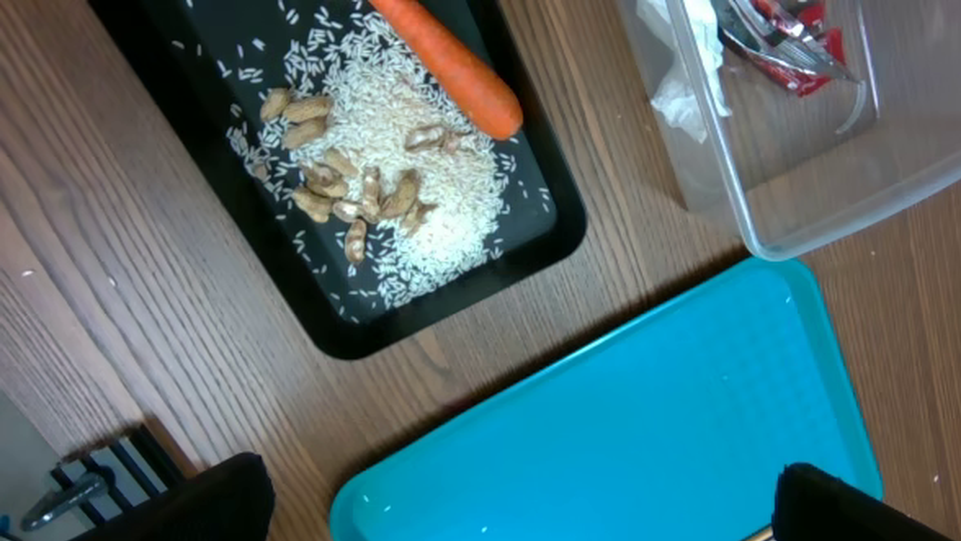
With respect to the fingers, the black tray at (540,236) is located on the right.
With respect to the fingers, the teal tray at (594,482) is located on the right.
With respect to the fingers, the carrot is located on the left.
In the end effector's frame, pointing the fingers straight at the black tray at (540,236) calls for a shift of 0.4 inches right and 2.0 inches down.
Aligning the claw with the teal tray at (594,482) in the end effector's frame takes 2.2 inches right and 10.0 inches down.
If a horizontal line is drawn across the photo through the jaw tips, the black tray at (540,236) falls above it.
